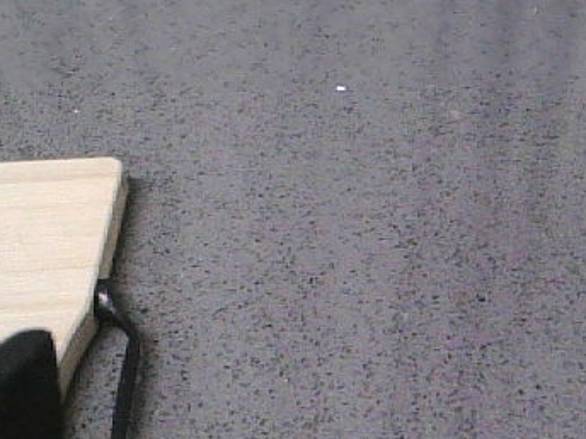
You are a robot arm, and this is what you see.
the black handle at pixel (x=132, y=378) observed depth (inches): 13.5
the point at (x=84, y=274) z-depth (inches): 14.6
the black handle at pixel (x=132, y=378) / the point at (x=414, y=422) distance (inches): 4.4
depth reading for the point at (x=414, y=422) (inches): 12.9
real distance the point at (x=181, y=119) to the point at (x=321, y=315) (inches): 6.7
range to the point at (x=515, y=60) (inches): 20.3
